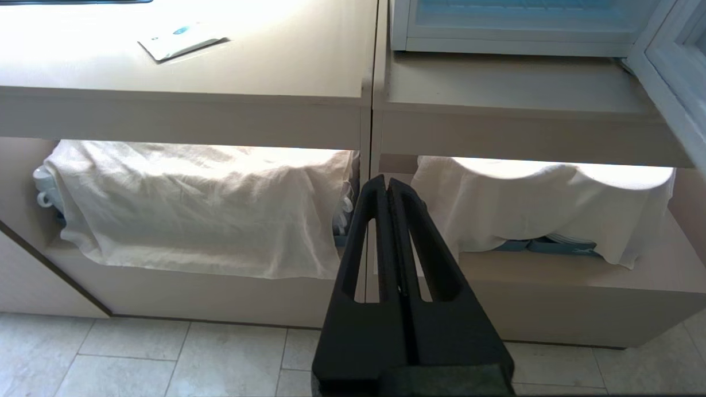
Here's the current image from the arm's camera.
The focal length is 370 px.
Question: how far is it point (181, 32) to point (125, 76)
(in inches)
Answer: 5.3 inches

Question: Of point (16, 155) and point (512, 111), which one is farther from the camera?
Answer: point (16, 155)

Question: Guess how far point (535, 156) is from the lens. (in inches)
Answer: 22.7 inches

